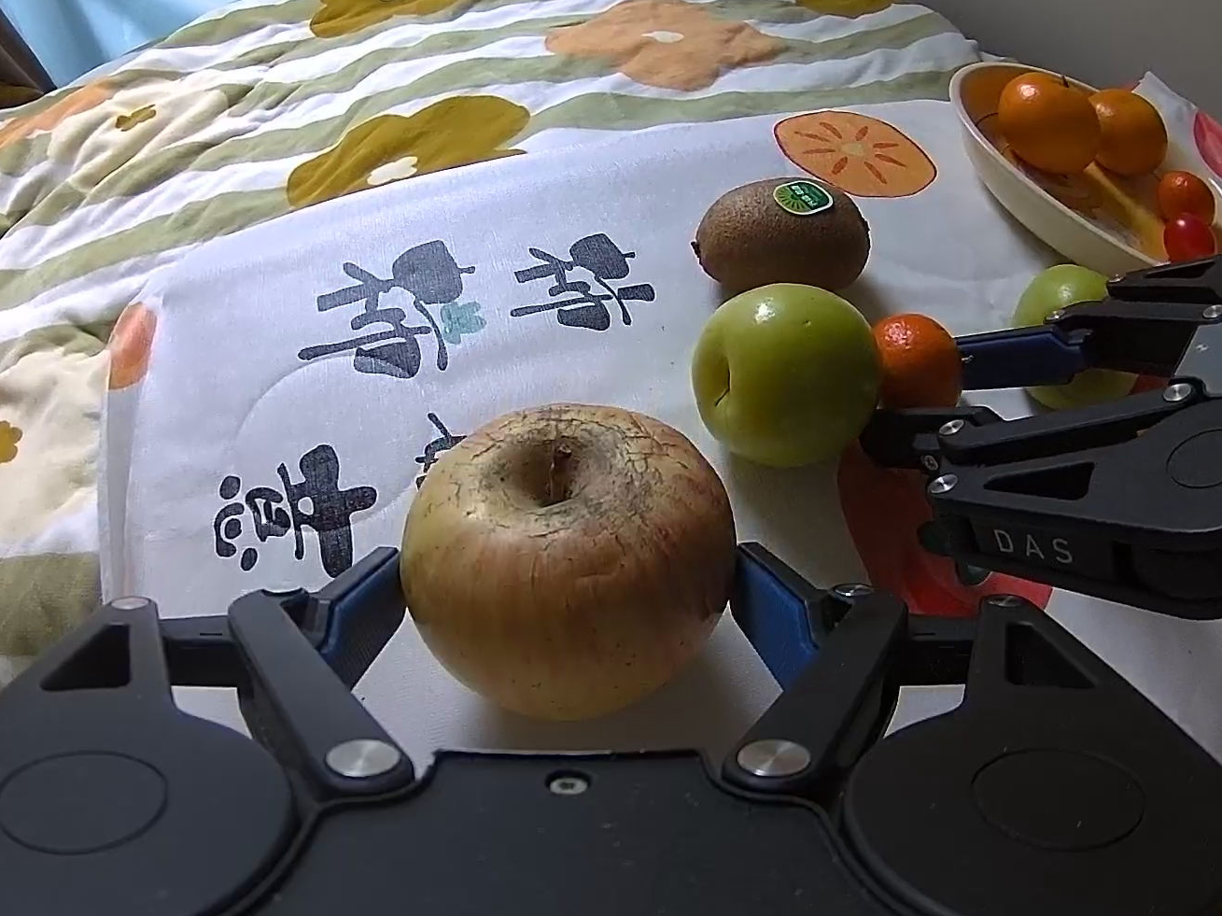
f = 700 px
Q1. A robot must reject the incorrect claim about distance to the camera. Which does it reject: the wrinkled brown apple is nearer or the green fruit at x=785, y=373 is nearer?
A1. The green fruit is nearer

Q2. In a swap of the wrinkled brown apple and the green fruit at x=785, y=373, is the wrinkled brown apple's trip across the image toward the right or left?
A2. Right

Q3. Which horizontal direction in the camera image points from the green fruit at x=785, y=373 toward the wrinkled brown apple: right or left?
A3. Left

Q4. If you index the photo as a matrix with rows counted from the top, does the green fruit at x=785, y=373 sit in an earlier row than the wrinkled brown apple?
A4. Yes

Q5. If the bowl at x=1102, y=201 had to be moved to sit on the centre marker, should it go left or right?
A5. Left

